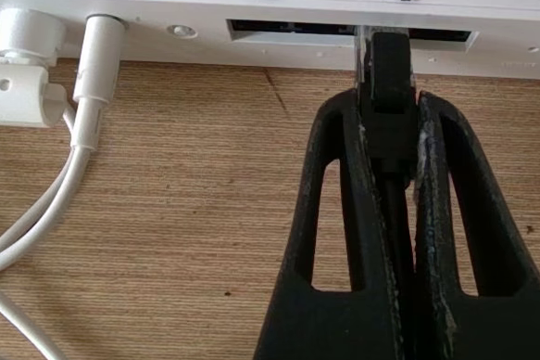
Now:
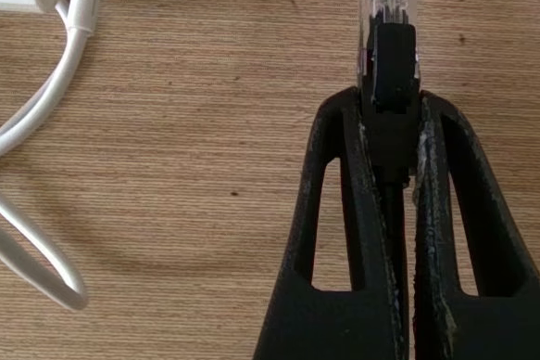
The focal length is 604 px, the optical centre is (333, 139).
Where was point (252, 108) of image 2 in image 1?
[244, 211]
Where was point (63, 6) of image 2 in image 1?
[69, 118]
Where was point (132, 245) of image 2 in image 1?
[130, 345]
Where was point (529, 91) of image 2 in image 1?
[506, 192]
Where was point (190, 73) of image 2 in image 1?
[186, 177]
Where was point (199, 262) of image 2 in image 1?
out of view
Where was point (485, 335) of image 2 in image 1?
on the gripper
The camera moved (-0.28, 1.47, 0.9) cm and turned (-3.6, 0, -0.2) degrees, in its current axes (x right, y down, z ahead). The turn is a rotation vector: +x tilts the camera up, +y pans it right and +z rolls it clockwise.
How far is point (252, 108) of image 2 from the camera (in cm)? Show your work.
In image 1: (244, 211)
Lens distortion: small
Without the rotation = (244, 211) rotated by (3.6, 0, 0.2) degrees = (244, 172)
Shift in y = 172 - 108 = 64 px
Pixels from centre = 172 - 139 = 33 px
Depth = (focal length × move down - pixels from centre × move ahead) / shift = (604 × 1.47 - 33 × 0.9) / 64 = (887.88 - 29.7) / 64 = 858.18 / 64 = 13.4 cm
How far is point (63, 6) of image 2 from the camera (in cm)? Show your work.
In image 1: (69, 118)
Lens distortion: small
Without the rotation = (69, 118) rotated by (3.6, 0, 0.2) degrees = (68, 79)
Shift in y = 79 - 6 = 73 px
Pixels from centre = 79 - 139 = -60 px
Depth = (focal length × move down - pixels from centre × move ahead) / shift = (604 × 1.47 - (-60) × 0.9) / 73 = (887.88 - (-54)) / 73 = 941.88 / 73 = 12.9 cm
